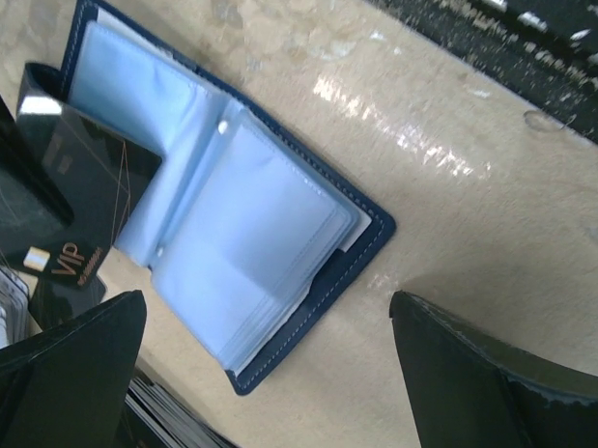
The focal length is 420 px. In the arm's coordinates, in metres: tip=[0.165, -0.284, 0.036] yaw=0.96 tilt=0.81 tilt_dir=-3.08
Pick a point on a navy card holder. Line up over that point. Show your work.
Navy card holder: at (255, 232)
Where the gripper would land: (289, 290)
Offset right in the picture ≈ -0.017 m
Offset up in the picture ≈ 0.021 m
Picture right, in the arm's axes = (cos(yaw), sin(yaw)) = (cos(0.96), sin(0.96)) = (0.574, 0.819)
Picture up, in the arm's axes = (-sin(yaw), cos(yaw)) = (-0.819, 0.574)
Move = offset right · picture right + offset up · picture up = -0.017 · (0.574, 0.819) + 0.021 · (-0.819, 0.574) = (-0.027, -0.002) m
Goal = tip + move = (0.165, -0.284) + (-0.027, -0.002) = (0.138, -0.286) m
Distance to move = √((-0.027)² + (-0.002)²) = 0.027 m
Lined up before moving (within 0.02 m)? 0.027 ≥ 0.02, so no
